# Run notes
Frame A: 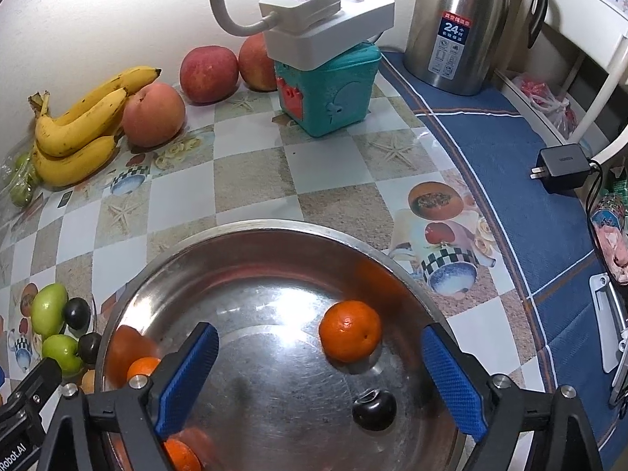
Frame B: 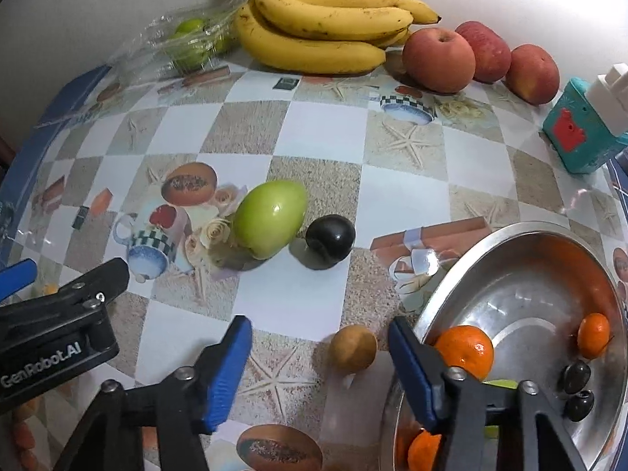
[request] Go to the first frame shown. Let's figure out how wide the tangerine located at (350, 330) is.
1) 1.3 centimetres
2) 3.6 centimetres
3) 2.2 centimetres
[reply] 2
